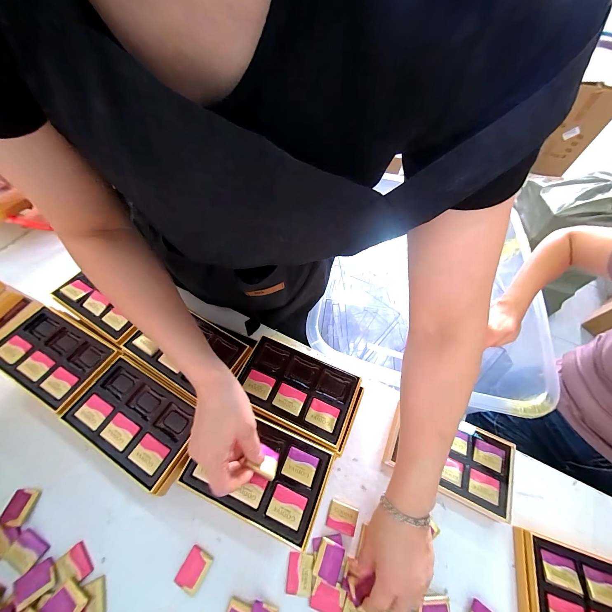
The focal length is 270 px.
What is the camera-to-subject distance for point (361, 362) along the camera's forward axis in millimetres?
521

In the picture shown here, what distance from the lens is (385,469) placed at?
413mm

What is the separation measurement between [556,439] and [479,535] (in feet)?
1.13

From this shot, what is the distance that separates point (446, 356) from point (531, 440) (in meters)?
0.54

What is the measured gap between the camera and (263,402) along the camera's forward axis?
368mm

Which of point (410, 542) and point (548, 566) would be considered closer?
point (410, 542)

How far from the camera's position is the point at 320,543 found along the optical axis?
0.36 metres

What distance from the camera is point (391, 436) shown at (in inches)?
16.96

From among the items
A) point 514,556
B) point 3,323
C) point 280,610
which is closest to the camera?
point 280,610

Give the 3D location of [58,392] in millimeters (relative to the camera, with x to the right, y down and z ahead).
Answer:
(-334, 117, 365)

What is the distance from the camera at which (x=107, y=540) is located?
1.187 feet

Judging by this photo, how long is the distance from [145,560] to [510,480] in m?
0.51

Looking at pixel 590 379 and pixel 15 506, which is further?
pixel 590 379

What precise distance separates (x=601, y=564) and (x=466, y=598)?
18.2 centimetres

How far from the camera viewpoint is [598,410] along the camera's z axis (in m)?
0.52

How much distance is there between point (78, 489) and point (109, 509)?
0.06 meters

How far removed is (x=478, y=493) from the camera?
377mm

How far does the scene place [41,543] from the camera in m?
0.35

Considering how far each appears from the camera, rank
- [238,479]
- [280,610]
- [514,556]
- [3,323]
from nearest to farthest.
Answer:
[238,479], [280,610], [514,556], [3,323]

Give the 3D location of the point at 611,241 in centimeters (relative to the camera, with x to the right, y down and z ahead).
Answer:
(53.9, -11.5, 47.7)

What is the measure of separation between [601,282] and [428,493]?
2.03 metres

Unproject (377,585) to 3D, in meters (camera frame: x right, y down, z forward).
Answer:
(0.078, 0.302, 0.292)

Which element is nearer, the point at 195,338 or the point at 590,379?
the point at 195,338
